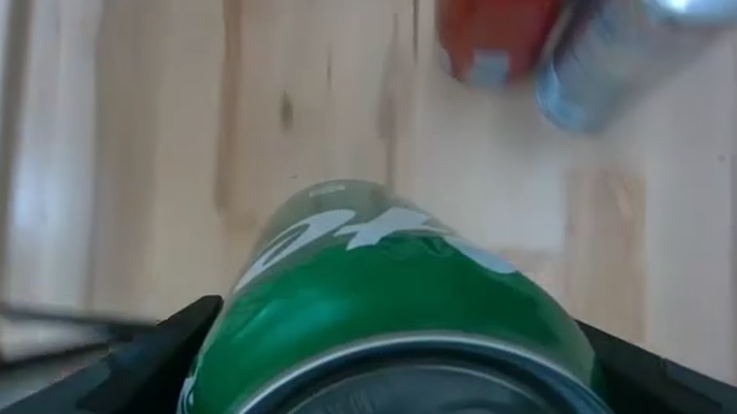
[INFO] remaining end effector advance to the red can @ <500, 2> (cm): 12.0
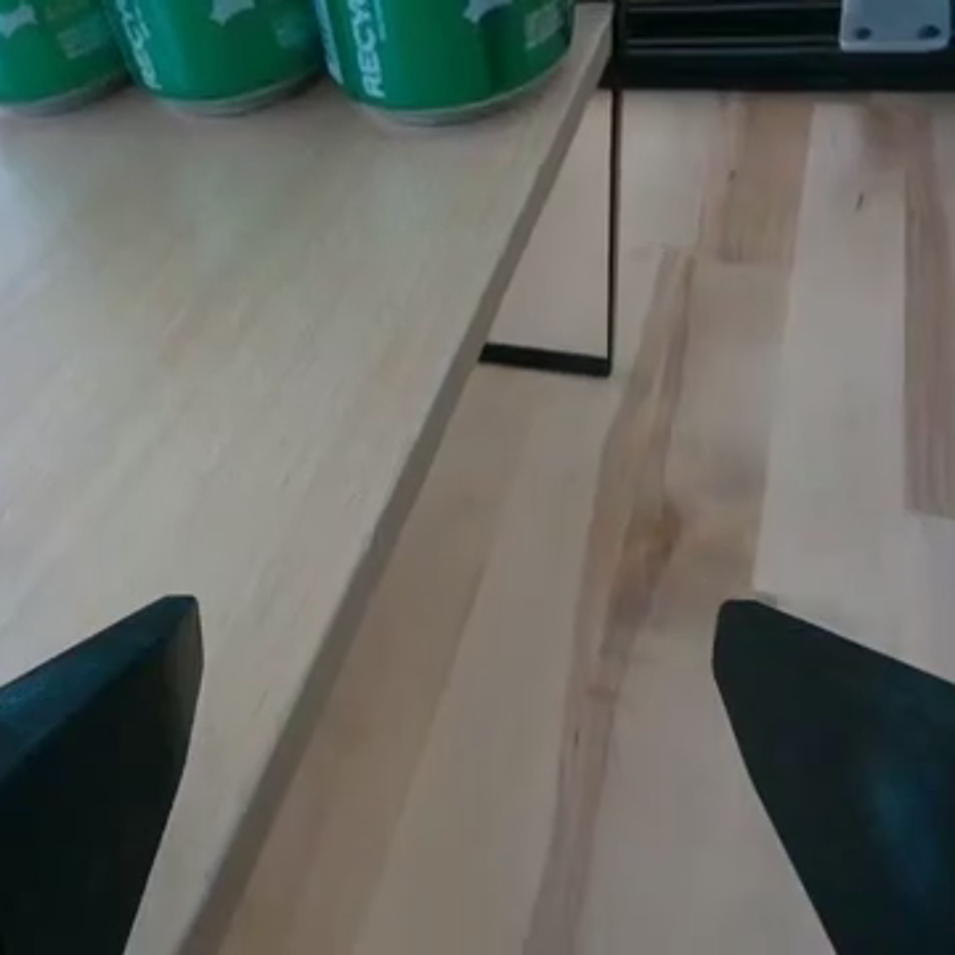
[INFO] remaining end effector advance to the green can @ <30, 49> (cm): 17.2
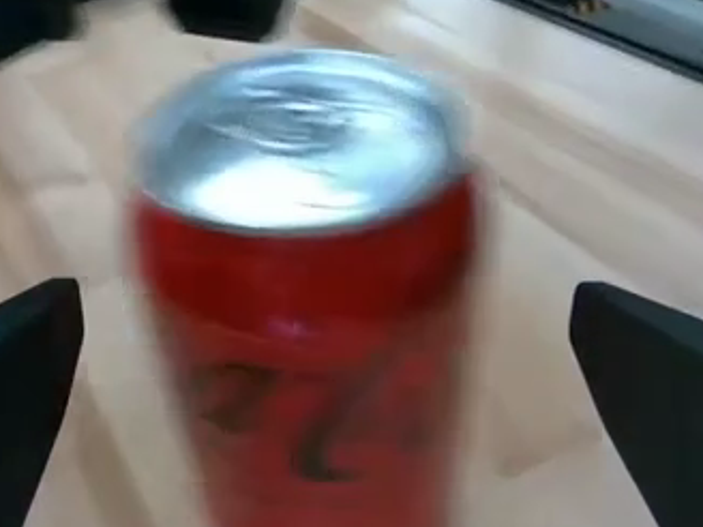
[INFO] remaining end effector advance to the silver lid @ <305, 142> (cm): 2.0
